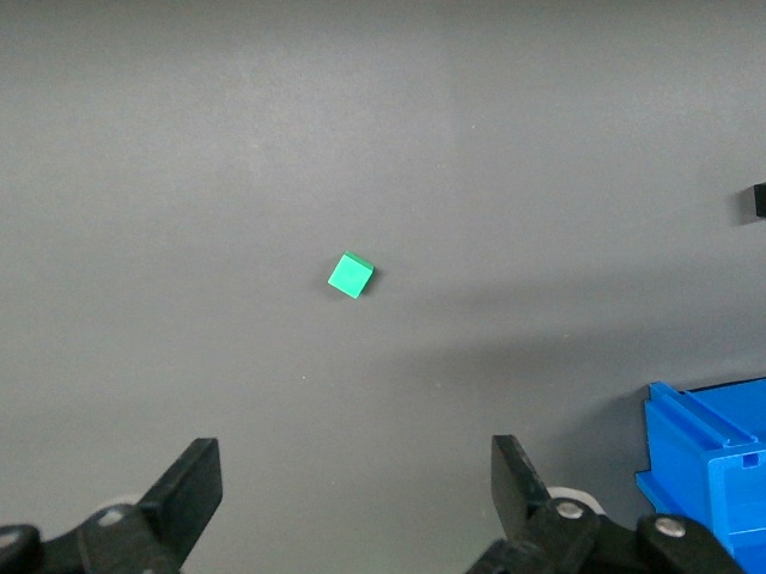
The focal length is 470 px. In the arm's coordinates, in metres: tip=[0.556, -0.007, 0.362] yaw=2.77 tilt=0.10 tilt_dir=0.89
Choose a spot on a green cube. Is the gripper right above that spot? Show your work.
Green cube: at (352, 274)
Spot straight below the gripper: (387, 286)
Error right in the picture ≈ -0.037 m
Error up in the picture ≈ 0.019 m
Picture right, in the arm's axes = (cos(yaw), sin(yaw)) = (cos(2.77), sin(2.77)) = (-0.932, 0.363)
Picture up, in the arm's axes = (-sin(yaw), cos(yaw)) = (-0.363, -0.932)
Move = error right · picture right + error up · picture up = -0.037 · (-0.932, 0.363) + 0.019 · (-0.363, -0.932) = (0.028, -0.031) m
New position = tip + move = (0.556, -0.007) + (0.028, -0.031) = (0.584, -0.038) m
Length of the move = √(0.028² + (-0.031)²) = 0.042 m
Lined up (within 0.02 m)? 0.042 ≥ 0.02, so no
